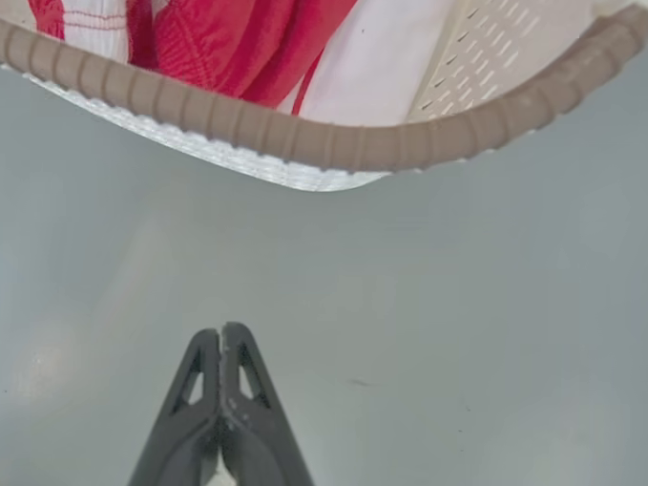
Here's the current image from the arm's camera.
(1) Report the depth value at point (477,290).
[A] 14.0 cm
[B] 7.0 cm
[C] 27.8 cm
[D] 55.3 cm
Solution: [C] 27.8 cm
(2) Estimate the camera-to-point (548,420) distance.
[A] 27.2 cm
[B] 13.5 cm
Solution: [A] 27.2 cm
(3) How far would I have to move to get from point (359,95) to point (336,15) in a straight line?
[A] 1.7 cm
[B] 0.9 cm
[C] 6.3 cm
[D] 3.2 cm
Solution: [D] 3.2 cm
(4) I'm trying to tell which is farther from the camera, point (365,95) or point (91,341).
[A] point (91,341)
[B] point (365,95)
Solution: [A] point (91,341)
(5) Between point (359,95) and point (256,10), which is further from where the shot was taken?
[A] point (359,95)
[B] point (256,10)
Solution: [A] point (359,95)
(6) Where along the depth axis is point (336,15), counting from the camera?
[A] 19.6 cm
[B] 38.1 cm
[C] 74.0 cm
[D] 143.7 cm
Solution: [A] 19.6 cm
